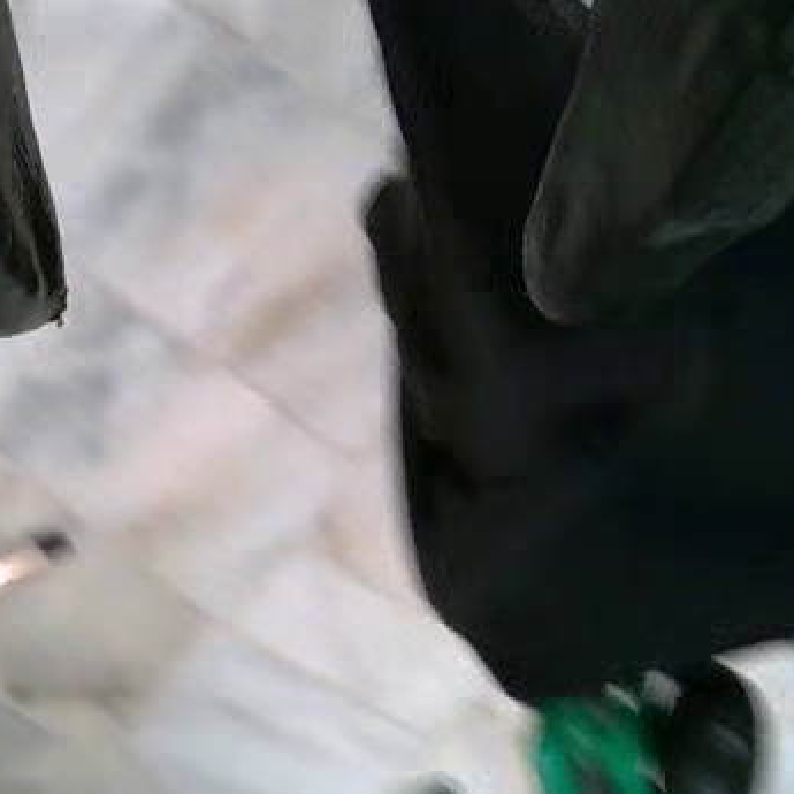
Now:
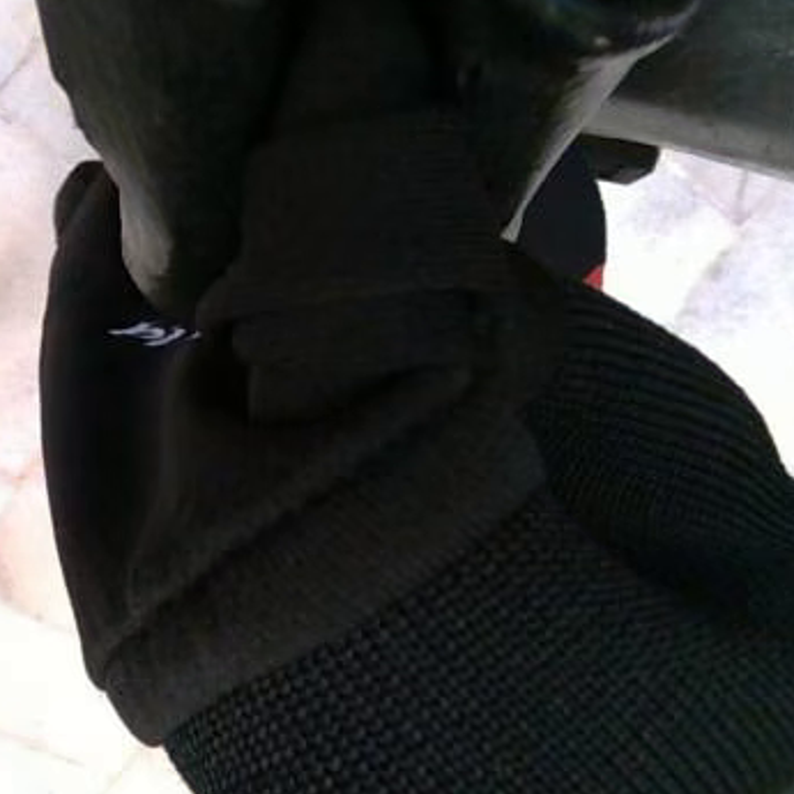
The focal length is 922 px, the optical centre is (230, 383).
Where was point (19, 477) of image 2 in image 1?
[358, 455]
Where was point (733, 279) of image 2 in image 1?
out of view
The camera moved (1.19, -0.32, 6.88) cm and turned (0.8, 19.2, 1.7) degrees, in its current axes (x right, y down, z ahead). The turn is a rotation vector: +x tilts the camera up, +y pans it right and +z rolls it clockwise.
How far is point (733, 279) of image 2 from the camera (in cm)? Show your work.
In image 1: out of view, so can't triangulate
Depth by eye ≈ 81.9 cm
